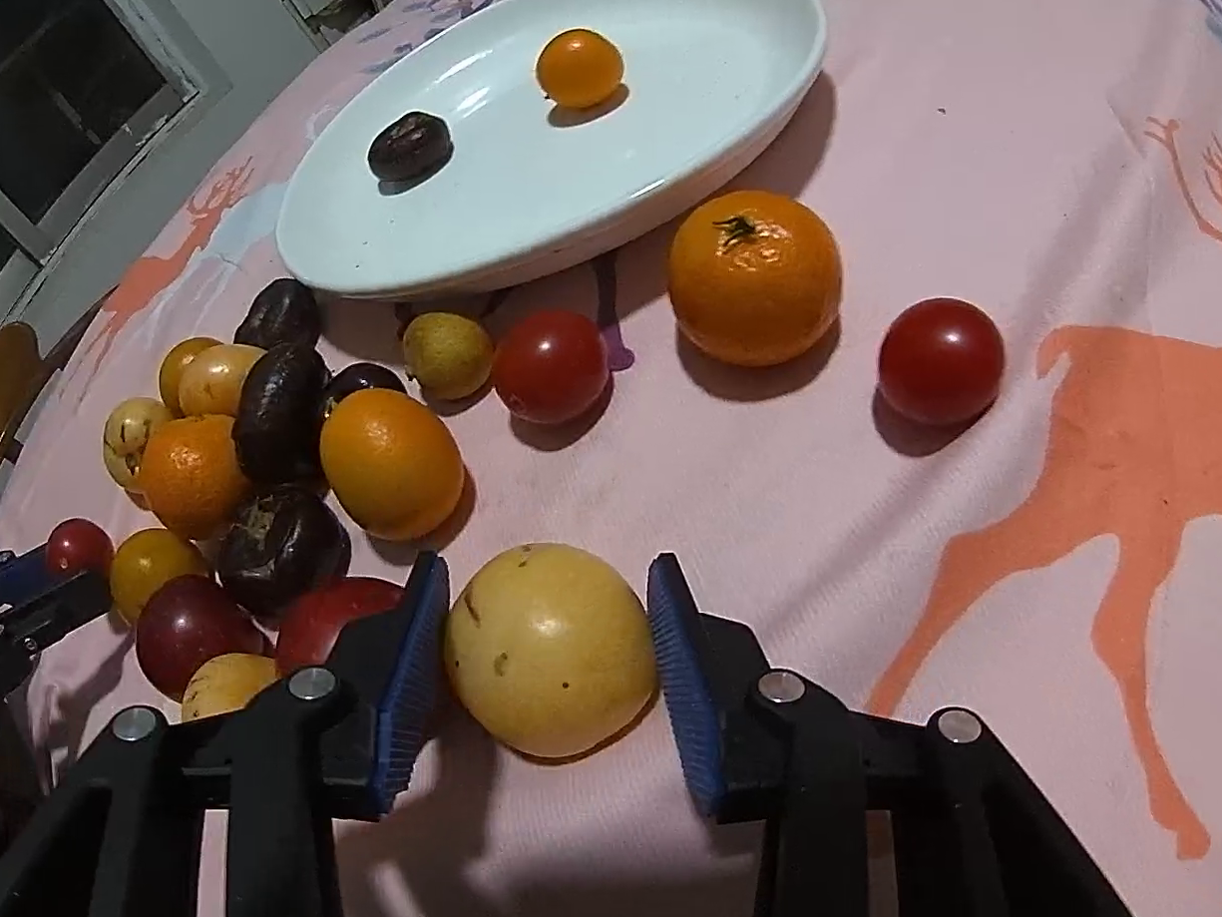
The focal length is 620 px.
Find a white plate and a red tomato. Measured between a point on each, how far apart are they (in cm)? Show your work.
White plate: at (721, 43), depth ≈ 23.8 cm
Red tomato: at (549, 371), depth ≈ 15.2 cm
Difference across the image ≈ 17.9 cm
Depth difference = 23.8 - 15.2 = 8.6 cm
Distance = sqrt(difference across the image^2 + depth difference^2) = sqrt(17.9^2 + 8.6^2) = 19.9 cm
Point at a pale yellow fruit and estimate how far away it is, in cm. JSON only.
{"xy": [549, 642], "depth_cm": 10.4}
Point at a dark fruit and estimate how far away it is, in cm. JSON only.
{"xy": [283, 547], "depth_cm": 15.7}
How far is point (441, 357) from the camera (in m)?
0.175
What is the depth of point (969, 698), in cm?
8.9
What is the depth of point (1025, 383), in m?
0.107
